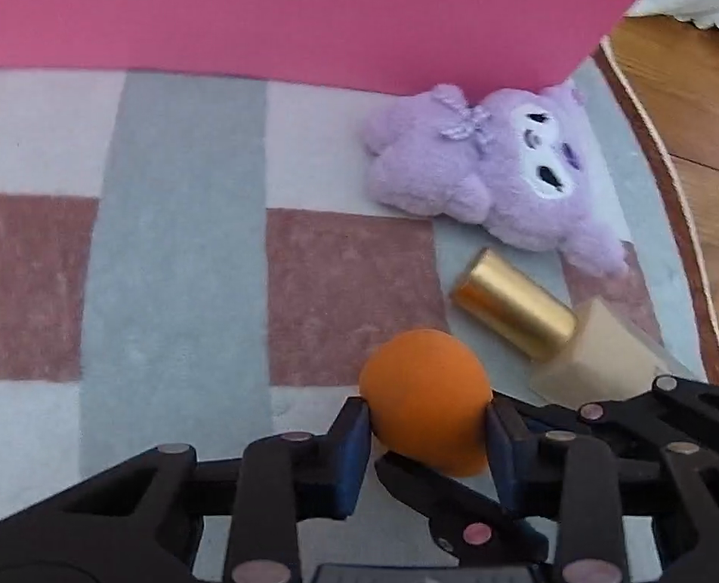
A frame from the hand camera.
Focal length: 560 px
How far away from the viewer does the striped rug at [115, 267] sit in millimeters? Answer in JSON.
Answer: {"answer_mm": 176}
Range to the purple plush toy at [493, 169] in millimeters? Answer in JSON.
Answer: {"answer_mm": 208}
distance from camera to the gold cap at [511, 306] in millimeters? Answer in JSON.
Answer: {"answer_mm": 190}
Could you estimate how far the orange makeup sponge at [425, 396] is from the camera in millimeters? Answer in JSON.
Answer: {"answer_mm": 142}
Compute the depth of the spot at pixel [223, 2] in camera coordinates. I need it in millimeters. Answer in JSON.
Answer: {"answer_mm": 184}
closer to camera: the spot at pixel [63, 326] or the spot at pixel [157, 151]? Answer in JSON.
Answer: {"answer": "spot at pixel [63, 326]"}
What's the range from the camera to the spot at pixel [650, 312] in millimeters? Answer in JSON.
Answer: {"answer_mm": 247}
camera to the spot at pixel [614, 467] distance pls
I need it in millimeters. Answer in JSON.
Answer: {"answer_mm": 83}
